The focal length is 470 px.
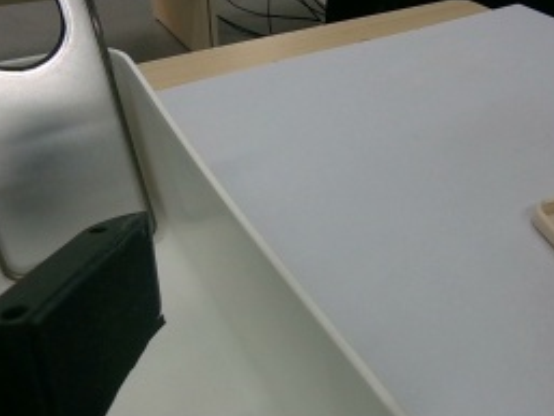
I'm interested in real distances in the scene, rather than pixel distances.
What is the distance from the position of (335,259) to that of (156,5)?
6.949ft

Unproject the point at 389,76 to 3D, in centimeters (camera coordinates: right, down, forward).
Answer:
(11.1, -13.0, 45.0)

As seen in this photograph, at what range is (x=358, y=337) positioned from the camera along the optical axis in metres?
0.239

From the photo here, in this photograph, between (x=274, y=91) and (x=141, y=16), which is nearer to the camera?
(x=274, y=91)

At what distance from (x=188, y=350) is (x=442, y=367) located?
0.125 metres

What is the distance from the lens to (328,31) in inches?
22.66

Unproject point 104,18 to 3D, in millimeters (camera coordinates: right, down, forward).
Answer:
(-769, -856, 2177)

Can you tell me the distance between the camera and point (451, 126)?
388 mm

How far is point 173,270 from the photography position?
0.880 ft

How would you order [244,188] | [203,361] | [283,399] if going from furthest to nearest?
1. [244,188]
2. [203,361]
3. [283,399]

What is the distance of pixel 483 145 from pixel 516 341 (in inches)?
7.27

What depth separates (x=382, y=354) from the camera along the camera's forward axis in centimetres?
23.1

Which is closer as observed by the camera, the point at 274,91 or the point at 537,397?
the point at 537,397

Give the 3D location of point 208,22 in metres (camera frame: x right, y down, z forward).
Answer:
(-0.249, -0.684, 1.744)

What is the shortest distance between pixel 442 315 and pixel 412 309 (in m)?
0.017

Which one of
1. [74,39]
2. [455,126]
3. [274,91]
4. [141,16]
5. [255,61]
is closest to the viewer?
[74,39]

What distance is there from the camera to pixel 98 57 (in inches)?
10.02

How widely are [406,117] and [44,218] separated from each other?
0.283 meters

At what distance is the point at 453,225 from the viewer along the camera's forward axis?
299mm

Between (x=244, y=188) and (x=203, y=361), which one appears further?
(x=244, y=188)

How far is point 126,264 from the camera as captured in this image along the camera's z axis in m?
0.086

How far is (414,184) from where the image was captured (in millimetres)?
329

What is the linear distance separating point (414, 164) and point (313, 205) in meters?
0.093
